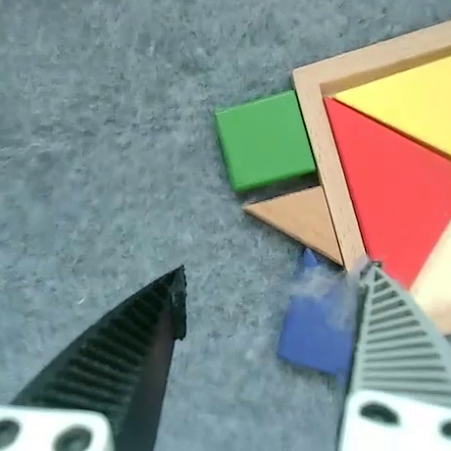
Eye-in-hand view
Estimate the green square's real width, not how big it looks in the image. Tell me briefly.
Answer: 3.5 centimeters or so.
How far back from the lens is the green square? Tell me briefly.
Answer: About 18.5 centimeters.
